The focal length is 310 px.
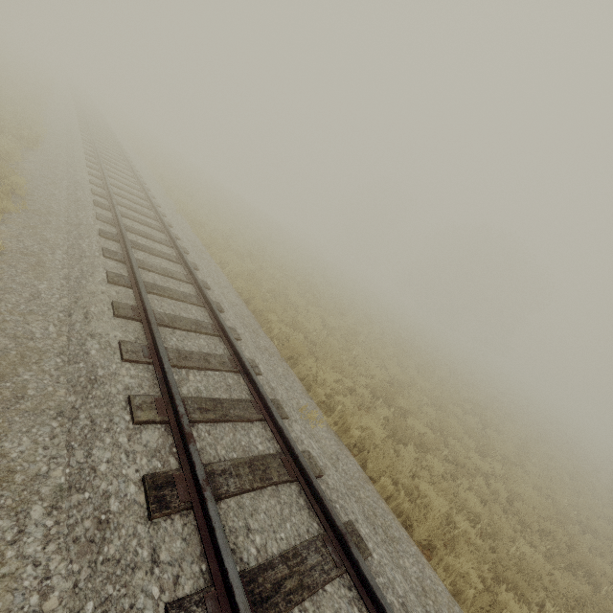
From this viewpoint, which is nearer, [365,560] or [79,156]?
[365,560]

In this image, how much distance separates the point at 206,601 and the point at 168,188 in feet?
55.9

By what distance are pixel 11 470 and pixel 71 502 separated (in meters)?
0.57

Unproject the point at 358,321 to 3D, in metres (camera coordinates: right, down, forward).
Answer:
(2.98, 0.85, 17.50)

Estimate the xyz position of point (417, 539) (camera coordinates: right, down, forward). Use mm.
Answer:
(1843, 3885, 5105)

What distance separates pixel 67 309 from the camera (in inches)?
184

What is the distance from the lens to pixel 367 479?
5.50 metres

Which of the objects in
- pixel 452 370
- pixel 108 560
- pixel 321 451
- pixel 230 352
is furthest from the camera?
pixel 452 370

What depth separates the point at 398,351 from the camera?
15867mm

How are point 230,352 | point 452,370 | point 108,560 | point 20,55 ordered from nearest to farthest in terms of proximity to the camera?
1. point 108,560
2. point 230,352
3. point 452,370
4. point 20,55

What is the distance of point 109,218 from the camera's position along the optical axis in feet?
26.7

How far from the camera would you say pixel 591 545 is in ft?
30.5

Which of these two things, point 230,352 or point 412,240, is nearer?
point 230,352

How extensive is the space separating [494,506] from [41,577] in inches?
358

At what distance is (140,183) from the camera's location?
44.0 ft

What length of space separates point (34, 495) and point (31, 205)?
22.5 feet

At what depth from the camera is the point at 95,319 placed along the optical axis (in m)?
4.64

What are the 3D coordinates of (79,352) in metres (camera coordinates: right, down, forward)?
(-2.98, 0.61, 4.03)

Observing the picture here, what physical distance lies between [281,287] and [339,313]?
4.53 m

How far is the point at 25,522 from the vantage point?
2412 millimetres

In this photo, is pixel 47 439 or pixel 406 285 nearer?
pixel 47 439

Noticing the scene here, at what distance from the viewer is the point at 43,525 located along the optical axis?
2.46 metres

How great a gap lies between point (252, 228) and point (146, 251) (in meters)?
16.9
